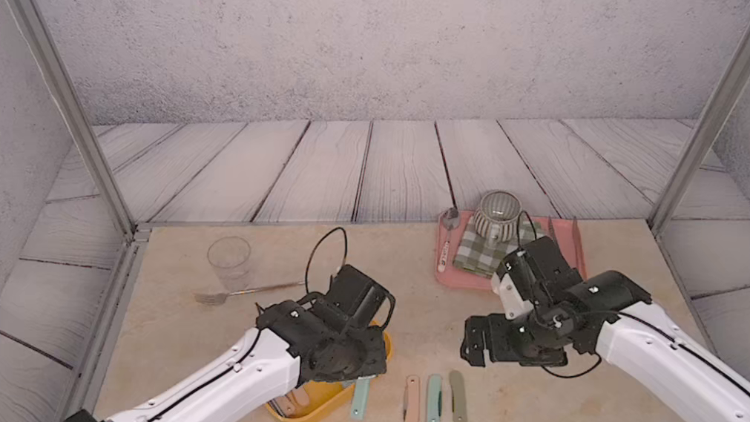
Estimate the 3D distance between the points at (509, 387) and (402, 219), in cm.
46.2
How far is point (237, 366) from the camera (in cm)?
52.1
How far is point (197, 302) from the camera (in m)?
1.094
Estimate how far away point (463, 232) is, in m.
1.206
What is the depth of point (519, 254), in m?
0.653
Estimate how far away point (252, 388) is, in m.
0.519
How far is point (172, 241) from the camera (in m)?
1.223
